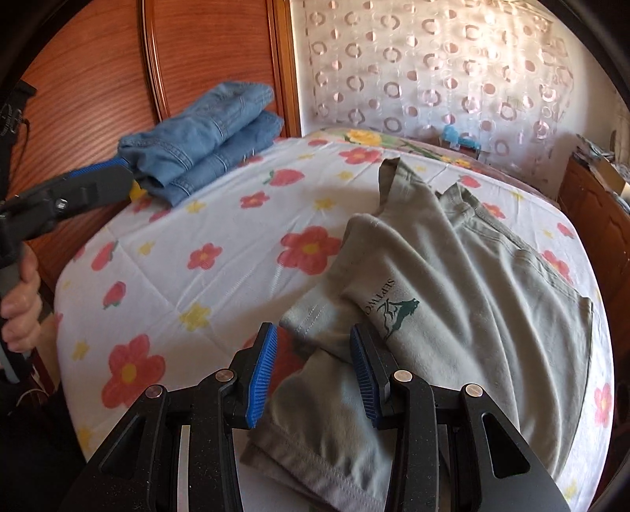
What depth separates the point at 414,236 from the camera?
0.618ft

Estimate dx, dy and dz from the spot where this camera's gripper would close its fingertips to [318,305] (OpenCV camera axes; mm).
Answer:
(3, -13, 29)

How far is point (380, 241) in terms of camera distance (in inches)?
7.05

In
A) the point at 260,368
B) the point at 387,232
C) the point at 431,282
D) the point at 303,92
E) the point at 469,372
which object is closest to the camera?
the point at 260,368

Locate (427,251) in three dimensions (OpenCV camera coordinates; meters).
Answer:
(0.089, -0.014, 0.176)

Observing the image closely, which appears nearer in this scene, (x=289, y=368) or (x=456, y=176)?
(x=289, y=368)

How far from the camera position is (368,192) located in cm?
30.5

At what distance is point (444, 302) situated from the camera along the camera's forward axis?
0.470 ft

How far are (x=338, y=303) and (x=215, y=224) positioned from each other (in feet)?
0.639

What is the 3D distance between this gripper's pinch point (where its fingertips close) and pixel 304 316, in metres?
0.024

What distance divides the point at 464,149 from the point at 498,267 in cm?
187.9

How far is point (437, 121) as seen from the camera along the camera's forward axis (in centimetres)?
158.2

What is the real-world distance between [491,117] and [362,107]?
1.153m

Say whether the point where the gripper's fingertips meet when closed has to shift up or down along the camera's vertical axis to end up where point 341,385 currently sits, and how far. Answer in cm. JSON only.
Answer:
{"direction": "down", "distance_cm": 2.3}

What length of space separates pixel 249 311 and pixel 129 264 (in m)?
0.180

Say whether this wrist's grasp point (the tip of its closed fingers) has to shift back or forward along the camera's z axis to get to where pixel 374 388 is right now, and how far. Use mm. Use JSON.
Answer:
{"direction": "back", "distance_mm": 56}

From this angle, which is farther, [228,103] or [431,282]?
[228,103]

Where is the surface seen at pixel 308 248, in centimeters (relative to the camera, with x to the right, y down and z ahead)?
(-0.3, -2.0, 23.3)

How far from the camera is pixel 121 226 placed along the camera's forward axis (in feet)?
0.970

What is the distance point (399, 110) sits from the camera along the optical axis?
5.529 feet

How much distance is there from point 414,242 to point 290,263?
10.9 cm

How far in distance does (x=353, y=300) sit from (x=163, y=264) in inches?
8.01

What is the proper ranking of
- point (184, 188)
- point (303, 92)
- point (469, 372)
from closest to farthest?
point (469, 372)
point (184, 188)
point (303, 92)

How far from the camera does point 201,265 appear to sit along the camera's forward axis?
0.226m

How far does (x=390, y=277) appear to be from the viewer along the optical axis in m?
0.154

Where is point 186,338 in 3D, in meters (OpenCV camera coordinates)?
(-0.098, 0.054, 0.169)

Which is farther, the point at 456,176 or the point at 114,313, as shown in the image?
the point at 456,176
